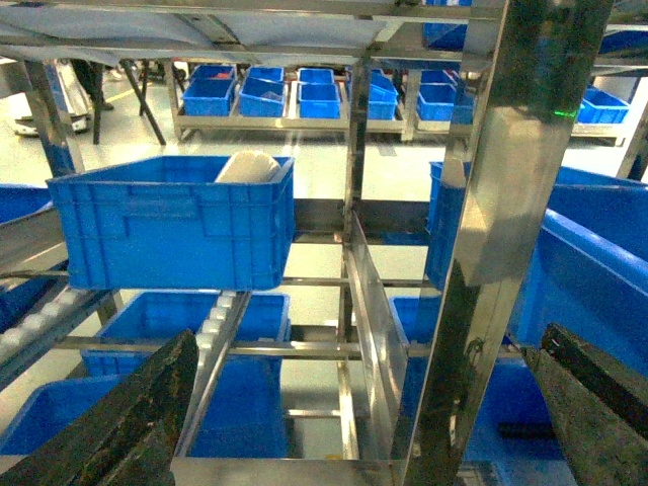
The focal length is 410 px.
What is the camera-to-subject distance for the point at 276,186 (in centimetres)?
57.7

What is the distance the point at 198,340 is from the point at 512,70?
458mm

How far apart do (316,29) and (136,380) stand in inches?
19.45

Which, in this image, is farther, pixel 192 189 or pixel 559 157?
pixel 192 189

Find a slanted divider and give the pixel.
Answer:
[370, 305]

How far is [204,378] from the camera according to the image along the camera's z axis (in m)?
0.444

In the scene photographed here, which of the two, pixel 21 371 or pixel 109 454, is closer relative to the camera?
pixel 109 454

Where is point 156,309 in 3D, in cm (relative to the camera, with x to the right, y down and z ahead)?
(-48.1, 14.9, 111.7)

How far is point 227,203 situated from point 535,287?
1.299 ft

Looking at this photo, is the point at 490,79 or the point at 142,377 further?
the point at 490,79

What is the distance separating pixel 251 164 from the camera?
84.9cm

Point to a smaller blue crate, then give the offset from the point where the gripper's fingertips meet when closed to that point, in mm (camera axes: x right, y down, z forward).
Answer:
[173,217], offset (-230, -75, 469)

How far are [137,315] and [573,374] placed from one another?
3.759 feet

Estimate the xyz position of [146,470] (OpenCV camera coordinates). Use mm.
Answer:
(-36, 41, 78)

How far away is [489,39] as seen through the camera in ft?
0.515

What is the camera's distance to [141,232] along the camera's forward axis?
578mm

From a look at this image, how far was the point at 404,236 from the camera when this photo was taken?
969 mm

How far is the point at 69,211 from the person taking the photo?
56.3 cm

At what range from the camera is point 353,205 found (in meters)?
0.958
